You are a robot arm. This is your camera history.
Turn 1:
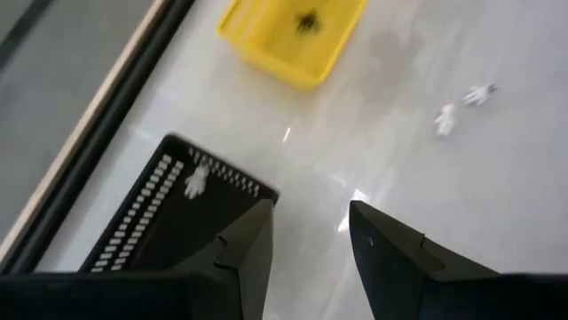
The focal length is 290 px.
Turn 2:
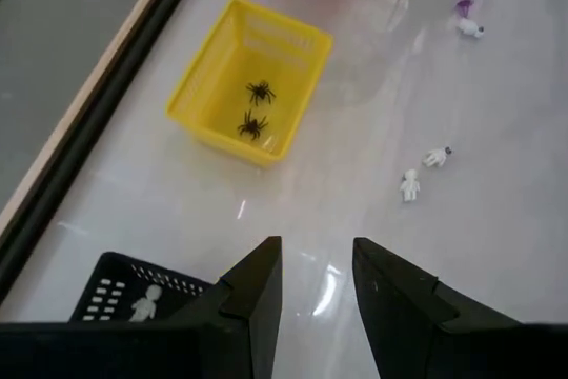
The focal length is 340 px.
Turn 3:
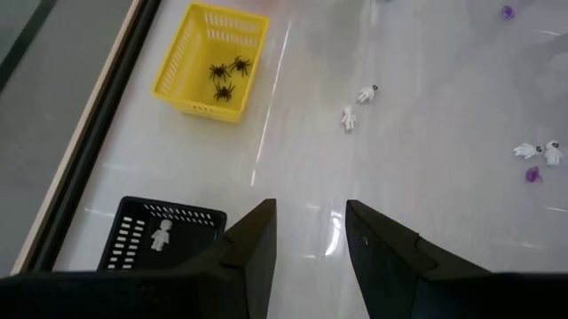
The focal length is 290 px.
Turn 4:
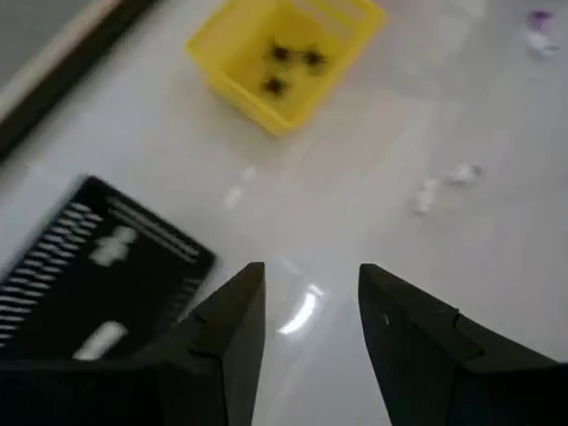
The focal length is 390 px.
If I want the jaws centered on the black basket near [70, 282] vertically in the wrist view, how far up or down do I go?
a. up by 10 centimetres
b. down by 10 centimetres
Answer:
b
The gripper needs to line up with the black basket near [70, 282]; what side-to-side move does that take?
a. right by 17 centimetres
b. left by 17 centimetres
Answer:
b
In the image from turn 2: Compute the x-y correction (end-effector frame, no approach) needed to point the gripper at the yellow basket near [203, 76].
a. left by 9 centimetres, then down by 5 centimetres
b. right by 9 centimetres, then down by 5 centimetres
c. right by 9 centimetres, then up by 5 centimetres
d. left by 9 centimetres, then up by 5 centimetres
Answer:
d
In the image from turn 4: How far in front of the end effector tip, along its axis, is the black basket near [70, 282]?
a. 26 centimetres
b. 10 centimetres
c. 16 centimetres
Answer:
c
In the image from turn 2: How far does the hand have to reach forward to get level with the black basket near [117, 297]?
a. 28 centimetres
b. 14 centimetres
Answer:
b
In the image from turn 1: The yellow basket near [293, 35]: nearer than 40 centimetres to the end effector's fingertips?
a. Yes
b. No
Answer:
a
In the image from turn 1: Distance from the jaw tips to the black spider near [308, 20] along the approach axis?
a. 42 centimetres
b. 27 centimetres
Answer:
b
